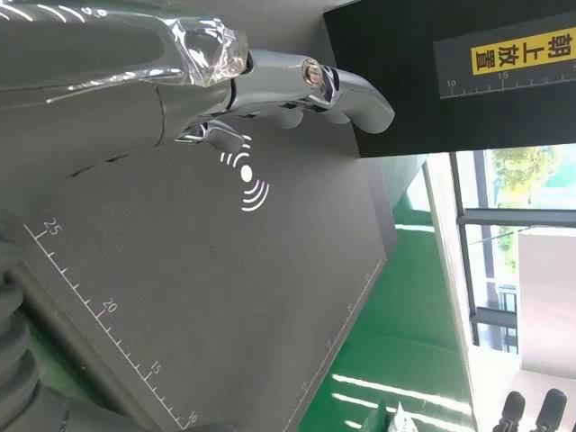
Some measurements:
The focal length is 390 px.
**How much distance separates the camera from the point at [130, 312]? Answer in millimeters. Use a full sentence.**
The point at [130, 312] is at a depth of 202 mm.

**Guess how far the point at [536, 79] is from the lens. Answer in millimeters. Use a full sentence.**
The point at [536, 79] appears at a camera distance of 280 mm.

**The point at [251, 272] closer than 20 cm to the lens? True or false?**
False.

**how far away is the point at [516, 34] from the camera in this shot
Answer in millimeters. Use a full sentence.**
From the viewpoint of this photo, the point at [516, 34] is 273 mm away.

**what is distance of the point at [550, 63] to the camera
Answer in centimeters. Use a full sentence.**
The z-distance from the camera to the point at [550, 63] is 27.0 cm.

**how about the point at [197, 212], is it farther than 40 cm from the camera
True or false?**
False.

